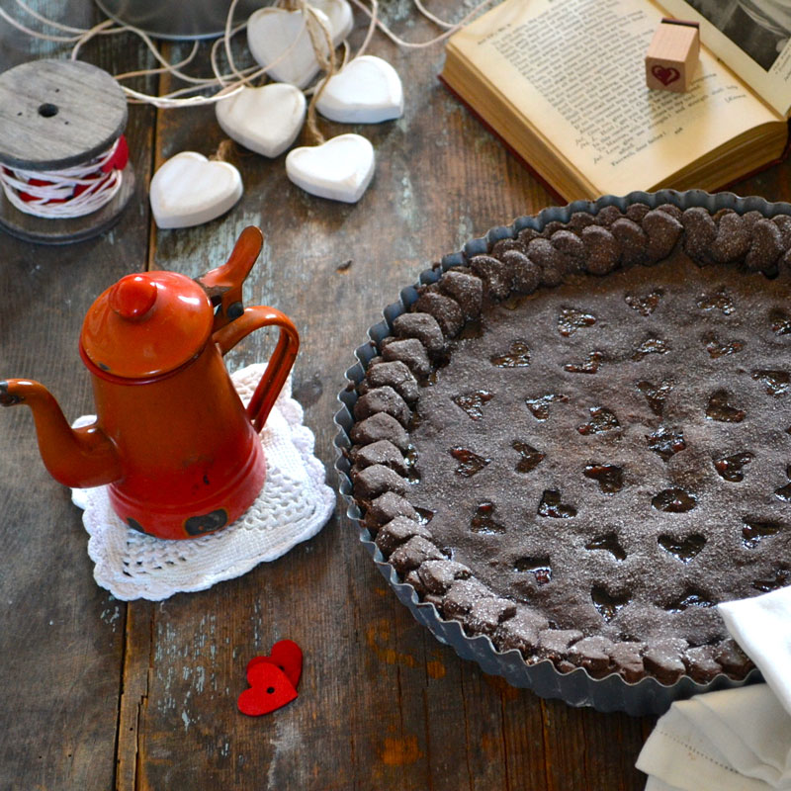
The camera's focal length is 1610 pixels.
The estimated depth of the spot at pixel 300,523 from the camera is 805 millimeters.
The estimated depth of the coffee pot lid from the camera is 701 millimeters.
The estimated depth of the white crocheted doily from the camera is 800 millimeters.
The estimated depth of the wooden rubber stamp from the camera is 895 millimeters.
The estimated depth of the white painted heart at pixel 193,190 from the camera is 928 millimeters.
